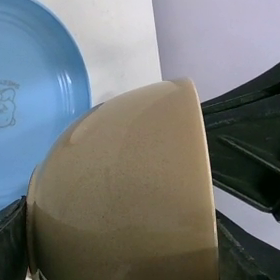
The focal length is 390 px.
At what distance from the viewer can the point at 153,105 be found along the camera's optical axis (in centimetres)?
13.7

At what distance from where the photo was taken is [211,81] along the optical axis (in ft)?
2.458

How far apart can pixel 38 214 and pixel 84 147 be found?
2.8cm

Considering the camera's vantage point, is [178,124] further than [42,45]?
No

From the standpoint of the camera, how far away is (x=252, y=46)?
0.698 metres

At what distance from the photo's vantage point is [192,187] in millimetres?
117

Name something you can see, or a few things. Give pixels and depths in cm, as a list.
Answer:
- bowl [113,161]: 12.6 cm

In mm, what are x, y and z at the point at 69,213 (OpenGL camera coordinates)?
(-23, -24, -124)

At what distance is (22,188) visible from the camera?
0.380m

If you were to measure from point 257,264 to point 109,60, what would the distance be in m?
0.516

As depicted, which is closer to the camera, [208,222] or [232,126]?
[208,222]

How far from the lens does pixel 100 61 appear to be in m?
0.557

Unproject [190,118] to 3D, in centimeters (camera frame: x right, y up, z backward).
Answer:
(1.6, 0.7, -12.9)

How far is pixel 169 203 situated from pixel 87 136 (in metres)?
0.039

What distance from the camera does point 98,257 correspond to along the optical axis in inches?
4.62

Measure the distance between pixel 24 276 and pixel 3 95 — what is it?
0.264m

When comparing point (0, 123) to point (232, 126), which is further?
point (0, 123)

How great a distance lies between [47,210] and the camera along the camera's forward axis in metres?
0.129
